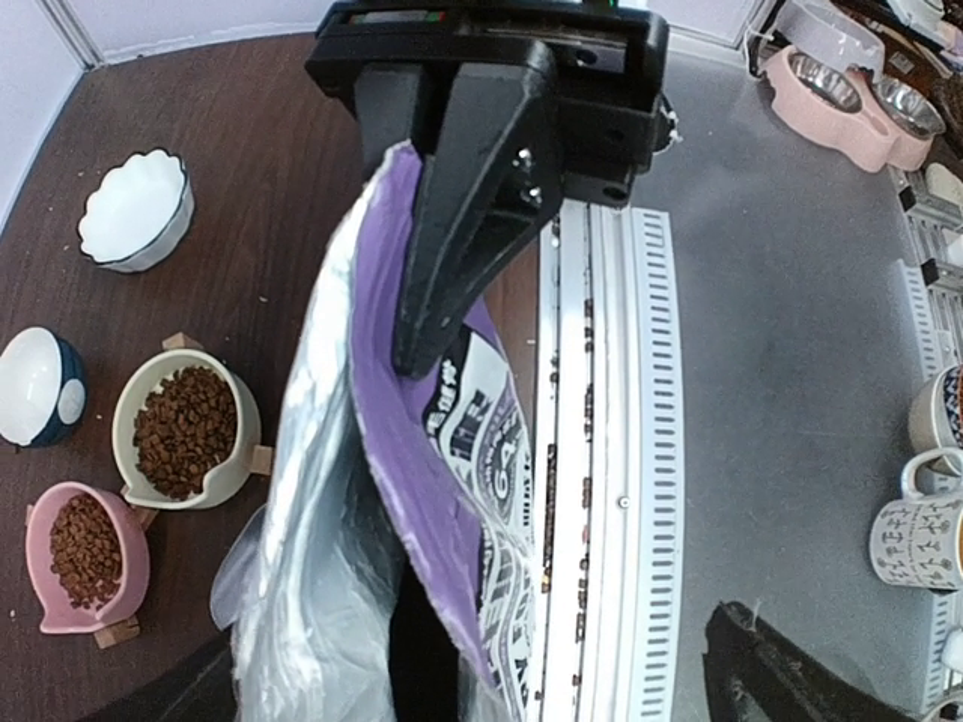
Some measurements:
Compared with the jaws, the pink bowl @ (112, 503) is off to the left.
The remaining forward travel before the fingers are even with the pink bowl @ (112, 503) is 0.188 m.
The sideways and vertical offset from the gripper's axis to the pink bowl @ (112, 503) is 0.318 m to the left and 0.142 m down.
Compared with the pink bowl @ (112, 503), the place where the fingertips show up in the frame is lower.
